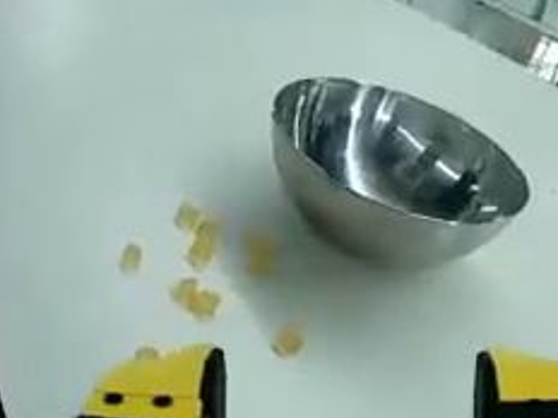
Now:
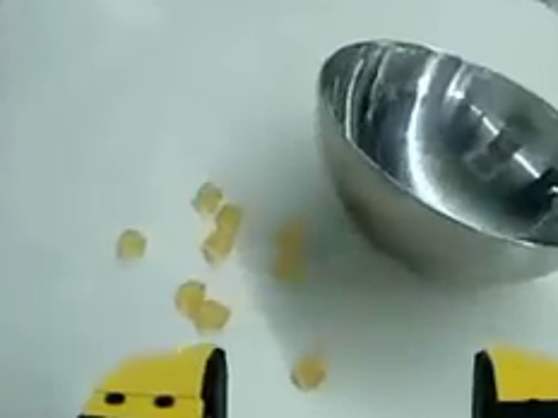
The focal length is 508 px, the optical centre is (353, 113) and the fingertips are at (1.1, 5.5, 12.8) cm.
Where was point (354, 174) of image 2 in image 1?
[309, 185]
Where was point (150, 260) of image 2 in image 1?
[144, 270]
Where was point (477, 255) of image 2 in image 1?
[413, 240]
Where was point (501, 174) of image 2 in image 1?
[427, 179]
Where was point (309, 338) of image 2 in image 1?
[284, 320]
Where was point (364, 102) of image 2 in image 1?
[308, 128]
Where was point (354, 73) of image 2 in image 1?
[298, 105]
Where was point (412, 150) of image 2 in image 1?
[351, 167]
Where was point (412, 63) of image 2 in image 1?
[344, 95]
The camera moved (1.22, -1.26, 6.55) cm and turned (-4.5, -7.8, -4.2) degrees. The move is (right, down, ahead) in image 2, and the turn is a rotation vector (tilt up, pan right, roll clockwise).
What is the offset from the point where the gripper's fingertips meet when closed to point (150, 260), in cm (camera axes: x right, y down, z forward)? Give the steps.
Same point in image 1: (144, 270)
Lens distortion: large, but it mostly cancels out here
Without the rotation = (144, 270) rotated by (4.5, 7.8, 4.2) degrees = (215, 209)
Parallax in x = 215 − 150 = 65 px
Pixels from centre = 215 − 353 = -138 px
Depth = (focal length × move right − pixels from centre × move ahead) ÷ parallax = (508 × 1.22 − (-138) × 6.55) ÷ 65 = (619.76 − (-903.9)) ÷ 65 = 1523.66 ÷ 65 = 23.4 cm
Right of the camera ≈ -10.3 cm
Down from the camera ≈ 7.5 cm
From the fingertips = (right, down, depth) − fingertips = (-10.3, 7.5, 23.4) − (1.1, 5.5, 12.8) = (-11.4, 2.0, 10.6) cm
Between the fingers? no
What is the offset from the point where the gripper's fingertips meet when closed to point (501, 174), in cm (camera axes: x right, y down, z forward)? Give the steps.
Same point in image 1: (427, 179)
Lens distortion: small
Without the rotation = (427, 179) rotated by (4.5, 7.8, 4.2) degrees = (495, 148)
Parallax in y = 148 − 174 = -26 px
Pixels from centre = 148 − 113 = 35 px
Depth = (focal length × move down − pixels from centre × move ahead) ÷ parallax = (508 × (-1.26) − 35 × 6.55) ÷ (-26) = (-640.08 − 229.25) ÷ (-26) = -869.33 ÷ (-26) = 33.4 cm
Right of the camera ≈ 10.1 cm
Down from the camera ≈ 4.2 cm
From the fingertips = (right, down, depth) − fingertips = (10.1, 4.2, 33.4) − (1.1, 5.5, 12.8) = (9.0, -1.3, 20.6) cm
Between the fingers? no
